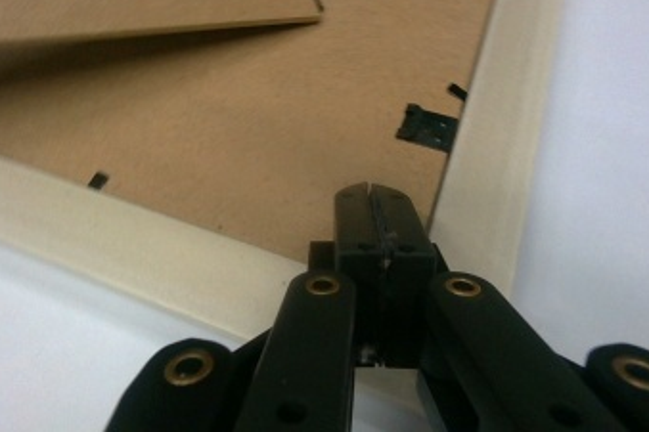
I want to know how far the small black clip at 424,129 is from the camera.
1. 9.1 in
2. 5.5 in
2
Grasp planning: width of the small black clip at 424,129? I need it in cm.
1.8 cm
